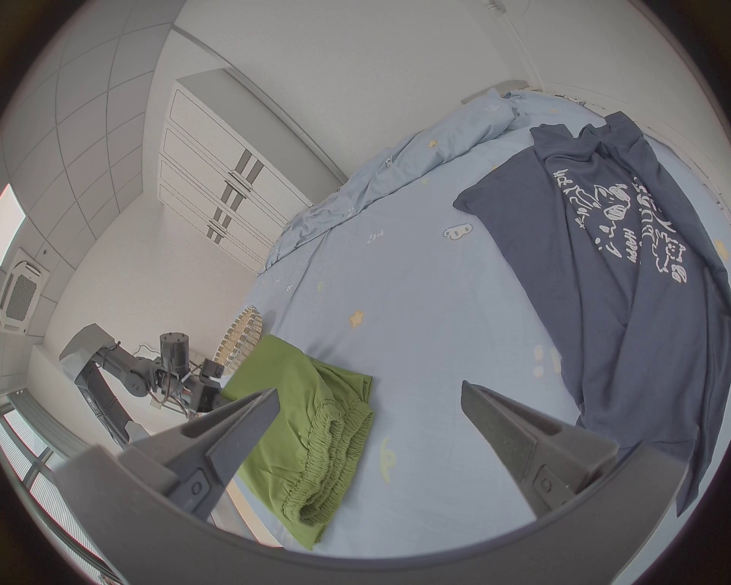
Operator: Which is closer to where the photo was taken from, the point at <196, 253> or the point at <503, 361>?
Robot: The point at <503, 361>
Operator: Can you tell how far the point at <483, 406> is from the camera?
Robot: 6 cm
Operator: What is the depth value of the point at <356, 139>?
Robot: 134 cm
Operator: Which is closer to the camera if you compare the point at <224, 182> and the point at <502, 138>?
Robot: The point at <502, 138>
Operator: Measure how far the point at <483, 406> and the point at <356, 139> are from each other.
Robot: 181 cm
